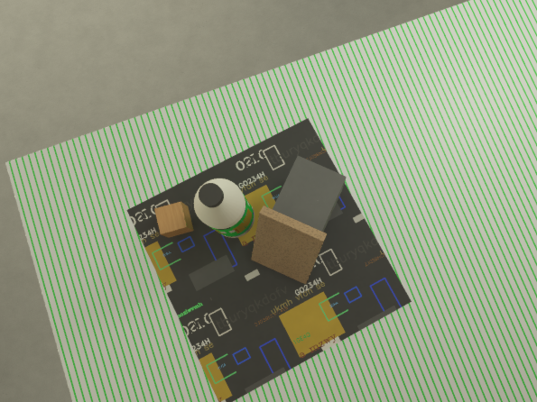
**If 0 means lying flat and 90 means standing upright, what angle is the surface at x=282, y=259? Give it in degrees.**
62

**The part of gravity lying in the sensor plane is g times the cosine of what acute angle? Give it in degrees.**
77

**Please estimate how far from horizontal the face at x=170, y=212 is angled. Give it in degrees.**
0

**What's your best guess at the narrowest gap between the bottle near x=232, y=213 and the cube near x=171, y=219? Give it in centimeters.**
3

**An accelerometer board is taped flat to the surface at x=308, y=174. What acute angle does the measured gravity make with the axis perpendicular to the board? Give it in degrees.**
0

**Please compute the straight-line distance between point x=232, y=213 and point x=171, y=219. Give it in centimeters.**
15

